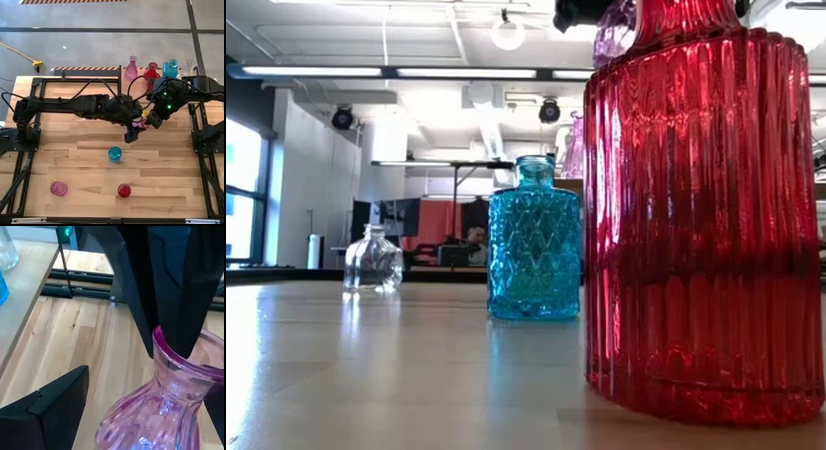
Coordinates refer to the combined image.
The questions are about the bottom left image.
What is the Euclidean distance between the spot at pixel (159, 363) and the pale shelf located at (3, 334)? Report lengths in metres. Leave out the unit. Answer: 0.262
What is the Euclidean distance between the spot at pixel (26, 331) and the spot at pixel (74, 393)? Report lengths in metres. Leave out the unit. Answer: 0.416
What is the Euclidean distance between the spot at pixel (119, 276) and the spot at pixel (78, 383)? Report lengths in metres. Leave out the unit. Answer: 0.048
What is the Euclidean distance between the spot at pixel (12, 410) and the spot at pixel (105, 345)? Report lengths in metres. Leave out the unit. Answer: 0.378
